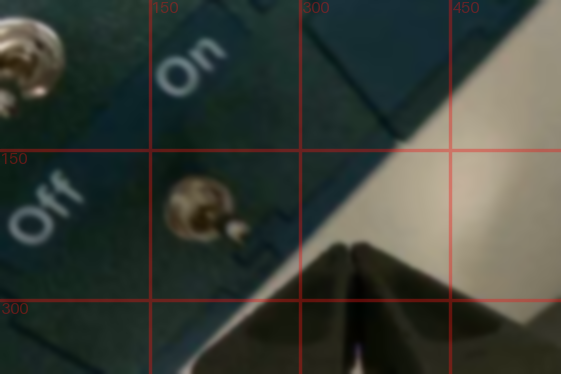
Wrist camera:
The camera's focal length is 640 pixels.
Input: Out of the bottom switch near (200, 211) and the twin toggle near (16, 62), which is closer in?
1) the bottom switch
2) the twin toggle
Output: 2
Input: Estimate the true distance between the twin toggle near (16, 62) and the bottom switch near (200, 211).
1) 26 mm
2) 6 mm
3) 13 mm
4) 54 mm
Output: 4
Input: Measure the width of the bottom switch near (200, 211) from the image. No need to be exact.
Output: 17 mm
